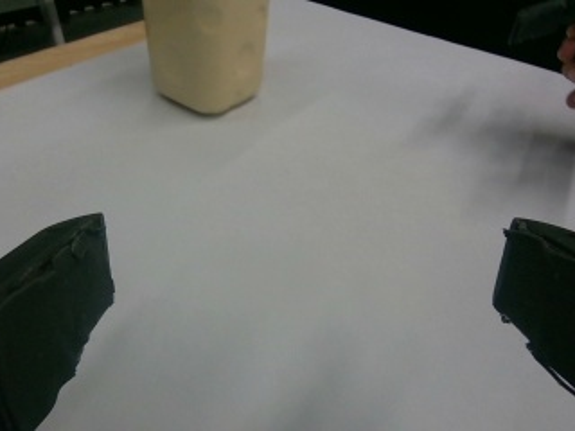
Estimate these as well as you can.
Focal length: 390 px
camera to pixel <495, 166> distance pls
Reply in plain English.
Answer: From the viewpoint of this photo, pixel <495, 166> is 345mm away.
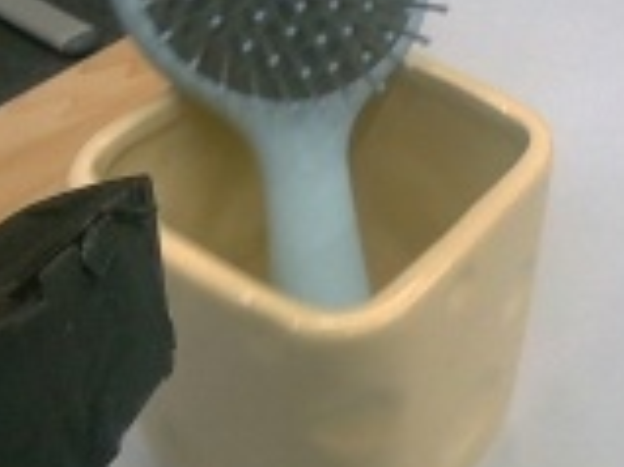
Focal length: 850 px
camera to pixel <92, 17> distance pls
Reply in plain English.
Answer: From the viewpoint of this photo, pixel <92, 17> is 1597mm away.
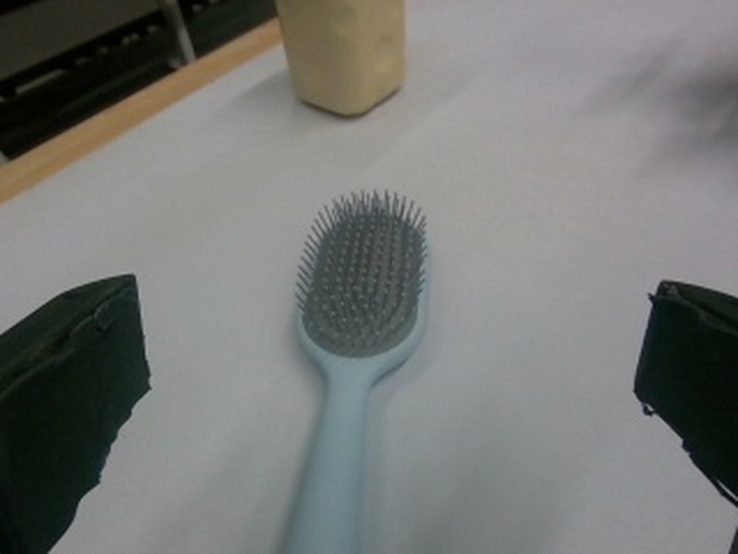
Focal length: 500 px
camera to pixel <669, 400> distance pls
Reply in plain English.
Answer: From the viewpoint of this photo, pixel <669, 400> is 85mm away.
